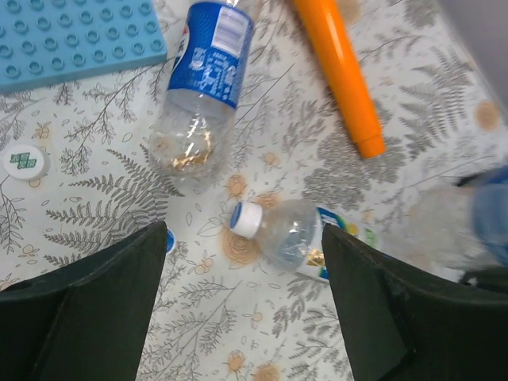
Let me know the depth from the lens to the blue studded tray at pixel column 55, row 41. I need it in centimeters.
24.2 cm
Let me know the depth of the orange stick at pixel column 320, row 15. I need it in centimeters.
29.9 cm
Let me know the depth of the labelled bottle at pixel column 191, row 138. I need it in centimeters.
25.0 cm
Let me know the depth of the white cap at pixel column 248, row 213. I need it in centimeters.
26.0 cm
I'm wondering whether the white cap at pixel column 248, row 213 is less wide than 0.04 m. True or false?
True
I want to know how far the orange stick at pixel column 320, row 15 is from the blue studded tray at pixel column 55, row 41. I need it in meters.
0.235 m
